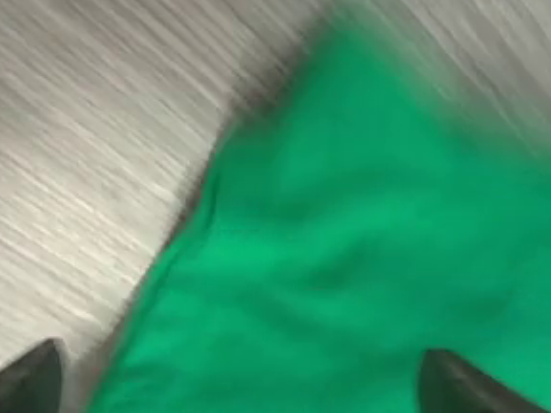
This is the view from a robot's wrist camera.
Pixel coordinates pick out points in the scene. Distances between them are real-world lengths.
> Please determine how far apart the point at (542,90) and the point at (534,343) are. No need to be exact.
103 mm
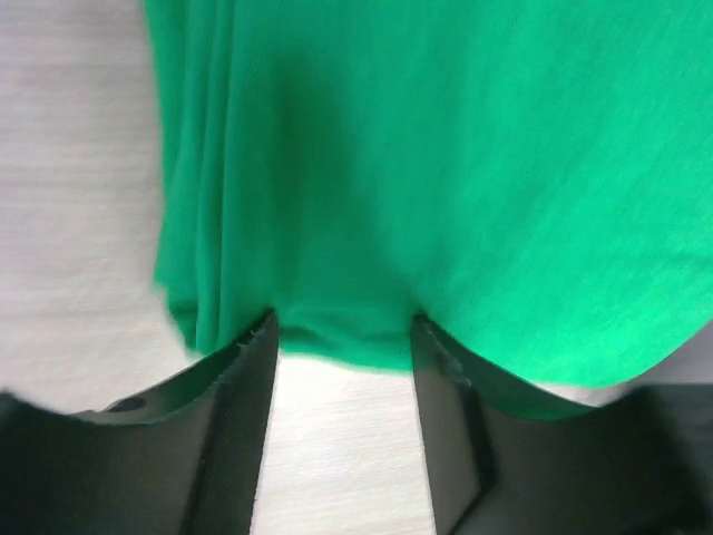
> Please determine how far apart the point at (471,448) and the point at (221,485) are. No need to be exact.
45 mm
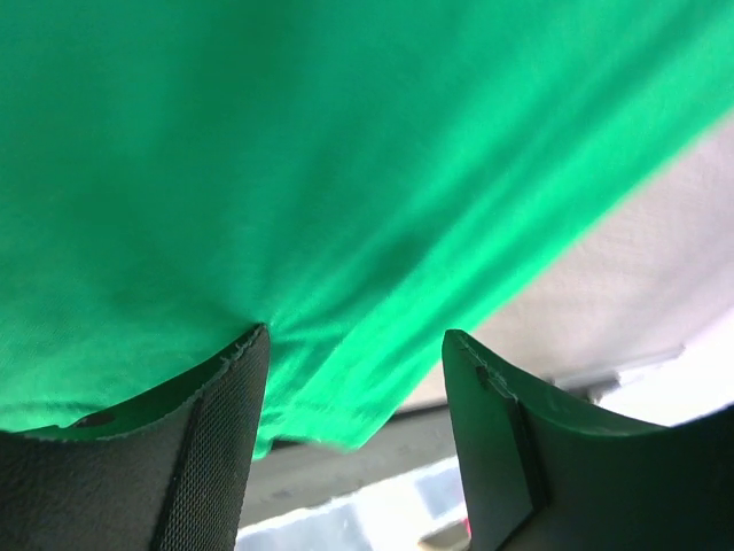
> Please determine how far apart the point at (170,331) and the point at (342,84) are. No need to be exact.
84 mm
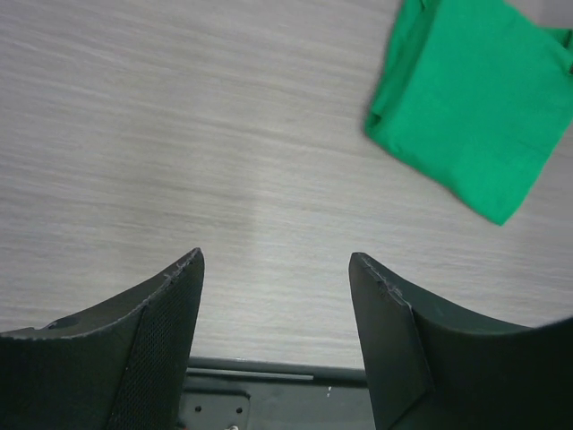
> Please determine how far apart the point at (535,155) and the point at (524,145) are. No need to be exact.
18 mm
